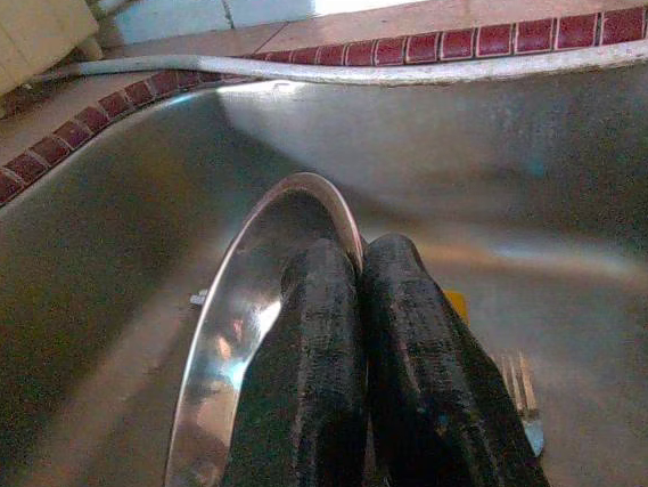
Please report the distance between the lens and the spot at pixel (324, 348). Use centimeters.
6.4 centimeters
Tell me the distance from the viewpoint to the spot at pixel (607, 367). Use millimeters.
248 millimeters
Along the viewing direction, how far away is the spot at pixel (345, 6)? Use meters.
0.317 meters
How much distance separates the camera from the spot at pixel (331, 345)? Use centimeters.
6.5 centimeters
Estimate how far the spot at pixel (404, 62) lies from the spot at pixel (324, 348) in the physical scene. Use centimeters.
21.7 centimeters
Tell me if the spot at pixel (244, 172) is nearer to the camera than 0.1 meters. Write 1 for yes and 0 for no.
0
